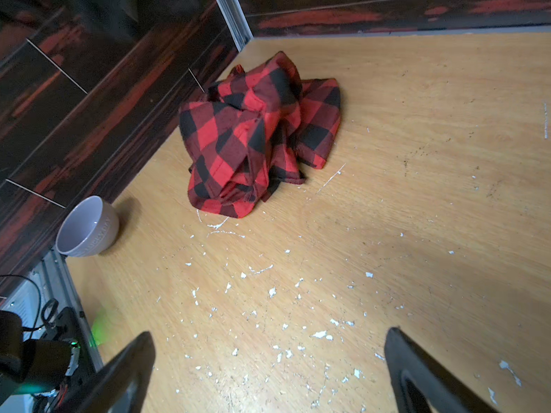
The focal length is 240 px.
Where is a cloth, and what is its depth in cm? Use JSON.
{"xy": [266, 120], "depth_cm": 27.4}
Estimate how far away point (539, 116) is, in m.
0.263
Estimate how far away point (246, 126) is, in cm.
28.5
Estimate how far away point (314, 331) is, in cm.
25.5
